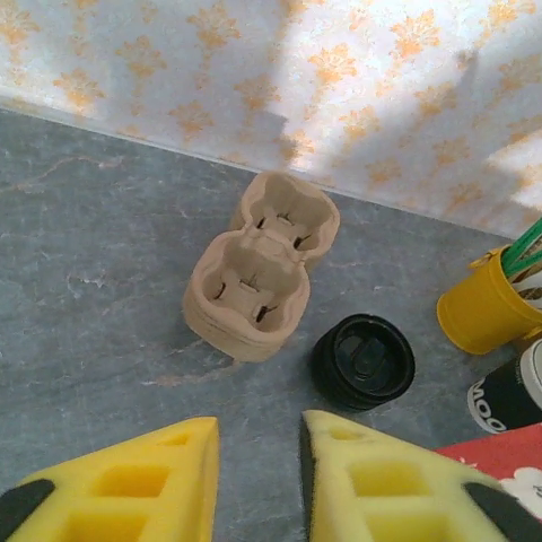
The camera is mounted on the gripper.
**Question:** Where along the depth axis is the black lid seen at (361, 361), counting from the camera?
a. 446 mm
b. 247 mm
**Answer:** a

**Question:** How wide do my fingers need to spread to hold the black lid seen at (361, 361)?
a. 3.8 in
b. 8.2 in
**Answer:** a

